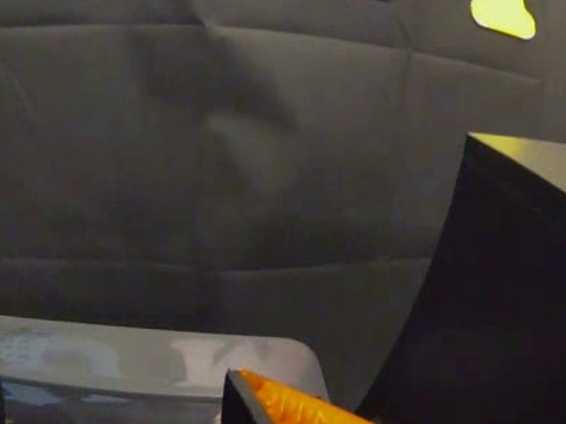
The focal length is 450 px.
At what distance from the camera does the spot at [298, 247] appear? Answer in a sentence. The camera is 72.6 cm from the spot at [298, 247].
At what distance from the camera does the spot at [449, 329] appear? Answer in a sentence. The camera is 22.5 cm from the spot at [449, 329].
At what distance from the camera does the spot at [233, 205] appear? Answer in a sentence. The camera is 66.1 cm from the spot at [233, 205].
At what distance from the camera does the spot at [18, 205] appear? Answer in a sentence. The camera is 56.1 cm from the spot at [18, 205].
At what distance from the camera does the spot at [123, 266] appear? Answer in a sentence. The camera is 64.9 cm from the spot at [123, 266].
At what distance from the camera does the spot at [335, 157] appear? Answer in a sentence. The camera is 68.3 cm from the spot at [335, 157].
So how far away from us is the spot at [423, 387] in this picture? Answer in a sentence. It's 23.7 cm away.
